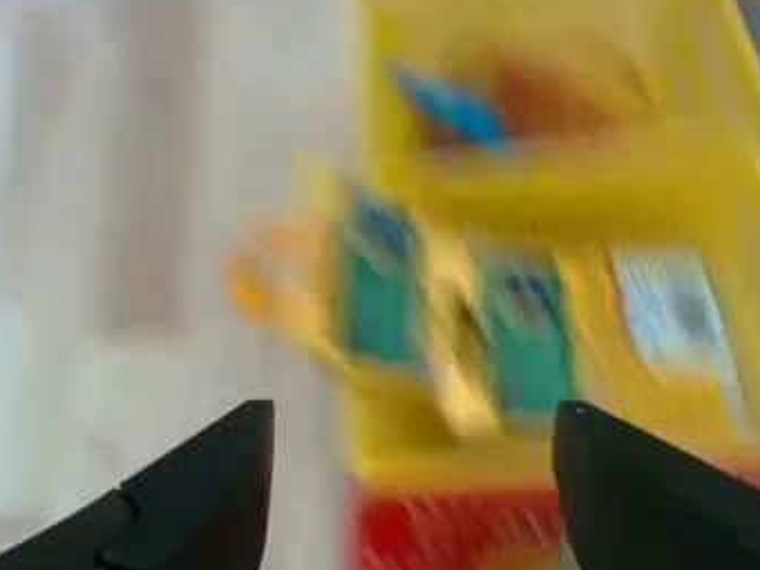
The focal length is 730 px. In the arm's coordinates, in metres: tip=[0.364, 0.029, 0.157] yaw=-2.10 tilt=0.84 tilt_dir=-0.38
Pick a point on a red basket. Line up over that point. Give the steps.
Red basket: at (425, 535)
Spot straight below the gripper: (445, 567)
Error right in the image: about -0.005 m
Error up in the image: about 0.009 m
Image right, in the arm's axes = (cos(yaw), sin(yaw)) = (cos(-2.10), sin(-2.10)) = (-0.505, -0.863)
Image up, in the arm's axes = (-sin(yaw), cos(yaw)) = (0.863, -0.505)
Move = error right * image right + error up * image up = -0.005 * (-0.505, -0.863) + 0.009 * (0.863, -0.505) = (0.010, 0.000) m
New position = tip + move = (0.364, 0.029) + (0.010, 0.000) = (0.374, 0.029) m
Length of the move = sqrt(0.010^2 + 0.000^2) = 0.010 m
Lined up before moving (within 0.02 m)? 0.010 < 0.02, so yes
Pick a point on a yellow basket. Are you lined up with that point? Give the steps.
Yellow basket: at (640, 3)
Spot straight below the gripper: (445, 567)
Error right in the image: about 0.103 m
Error up in the image: about 0.243 m
Image right, in the arm's axes = (cos(yaw), sin(yaw)) = (cos(-2.10), sin(-2.10)) = (-0.505, -0.863)
Image up, in the arm's axes = (-sin(yaw), cos(yaw)) = (0.863, -0.505)
Move = error right * image right + error up * image up = 0.103 * (-0.505, -0.863) + 0.243 * (0.863, -0.505) = (0.158, -0.212) m
New position = tip + move = (0.364, 0.029) + (0.158, -0.212) = (0.522, -0.183) m
Length of the move = sqrt(0.158^2 + (-0.212)^2) = 0.264 m
Lined up (within 0.02 m)? 0.264 >= 0.02, so no
